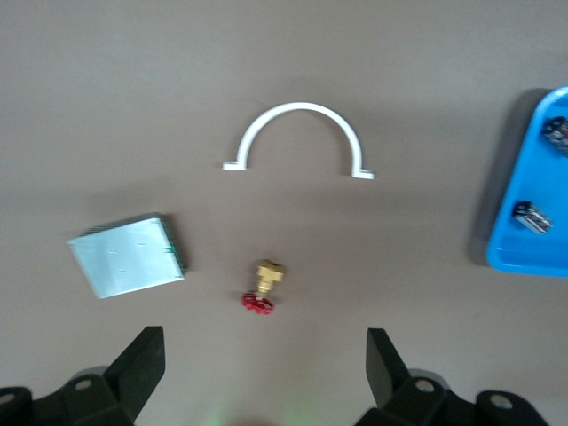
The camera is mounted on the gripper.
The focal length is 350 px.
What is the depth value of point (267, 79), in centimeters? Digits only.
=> 43.9
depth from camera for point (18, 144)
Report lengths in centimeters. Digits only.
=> 45.7
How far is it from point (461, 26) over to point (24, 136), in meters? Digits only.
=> 0.583
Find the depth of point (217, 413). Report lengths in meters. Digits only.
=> 0.632
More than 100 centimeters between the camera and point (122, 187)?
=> no
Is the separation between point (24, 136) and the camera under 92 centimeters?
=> yes
